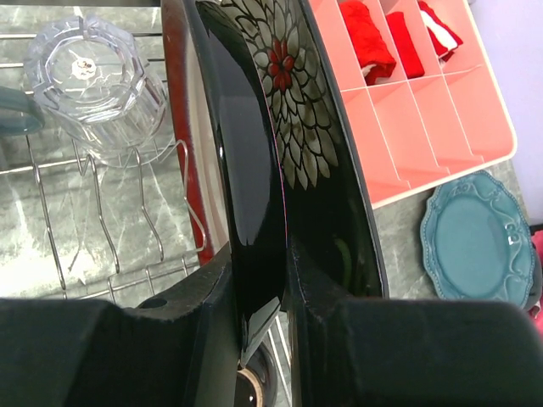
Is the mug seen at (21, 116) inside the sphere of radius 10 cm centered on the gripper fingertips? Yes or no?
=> no
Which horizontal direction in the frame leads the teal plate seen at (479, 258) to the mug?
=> left
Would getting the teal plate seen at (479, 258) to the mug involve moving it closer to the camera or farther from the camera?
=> closer
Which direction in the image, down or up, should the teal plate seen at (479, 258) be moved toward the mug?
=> up
